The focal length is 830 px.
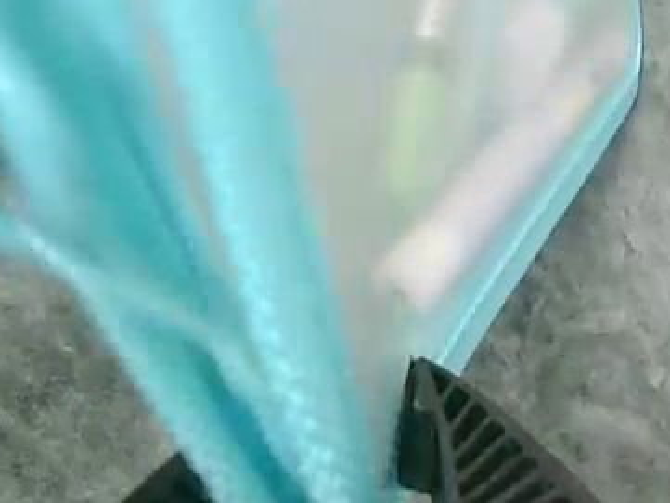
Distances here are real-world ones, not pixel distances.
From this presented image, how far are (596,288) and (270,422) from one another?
0.533 ft

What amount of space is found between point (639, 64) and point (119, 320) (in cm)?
19.7

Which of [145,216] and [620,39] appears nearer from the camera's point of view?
[145,216]

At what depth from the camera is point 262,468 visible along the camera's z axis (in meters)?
0.09

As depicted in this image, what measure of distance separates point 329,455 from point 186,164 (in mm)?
31

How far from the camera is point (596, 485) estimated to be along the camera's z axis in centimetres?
22.1

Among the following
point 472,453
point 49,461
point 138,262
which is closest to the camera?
point 138,262

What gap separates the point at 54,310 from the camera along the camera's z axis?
21.4 cm

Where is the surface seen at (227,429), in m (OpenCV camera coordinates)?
(-0.010, 0.017, 0.082)

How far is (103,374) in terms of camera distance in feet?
0.70

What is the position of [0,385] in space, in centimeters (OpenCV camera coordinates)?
(-7.9, 3.2, 21.2)

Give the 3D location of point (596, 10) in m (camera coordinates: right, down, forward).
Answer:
(0.071, -0.066, 0.223)

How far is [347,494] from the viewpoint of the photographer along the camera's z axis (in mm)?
84

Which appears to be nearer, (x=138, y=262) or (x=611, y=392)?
(x=138, y=262)

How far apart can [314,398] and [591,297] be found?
0.16m

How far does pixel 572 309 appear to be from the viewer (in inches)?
8.83

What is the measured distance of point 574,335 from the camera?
224mm

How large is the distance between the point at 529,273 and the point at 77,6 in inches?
6.73

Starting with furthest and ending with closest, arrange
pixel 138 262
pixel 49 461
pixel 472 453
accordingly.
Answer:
1. pixel 49 461
2. pixel 472 453
3. pixel 138 262

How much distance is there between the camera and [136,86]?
0.07 meters

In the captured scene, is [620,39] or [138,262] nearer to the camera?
[138,262]

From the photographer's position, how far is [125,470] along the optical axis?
0.21m

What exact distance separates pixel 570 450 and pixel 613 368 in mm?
25
